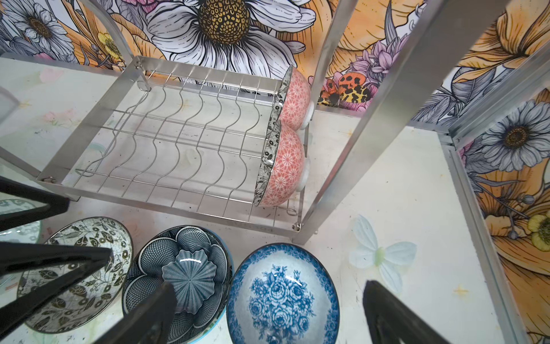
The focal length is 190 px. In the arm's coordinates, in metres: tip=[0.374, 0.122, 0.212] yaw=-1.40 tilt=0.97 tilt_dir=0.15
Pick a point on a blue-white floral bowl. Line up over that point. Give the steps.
Blue-white floral bowl: pixel (279, 294)
Where the gripper would land: (261, 294)
Gap right in the picture ~ 0.023 m
Gap up in the picture ~ 0.000 m
Picture right, in the arm's axes = (cos(yaw), sin(yaw)) = (cos(-1.40), sin(-1.40)) = (0.170, -0.985)
Picture up, in the arm's axes = (-sin(yaw), cos(yaw)) = (0.985, 0.170)
Move = gap right * picture right + gap up * picture up = 0.023 * (0.170, -0.985) + 0.000 * (0.985, 0.170) = (0.004, -0.023) m
Target = tip + move = (0.374, 0.122) + (0.004, -0.023) = (0.378, 0.099) m
Distance to move = sqrt(0.004**2 + (-0.023)**2) = 0.023 m
Lined up already (within 0.02 m)? 0.023 >= 0.02, so no
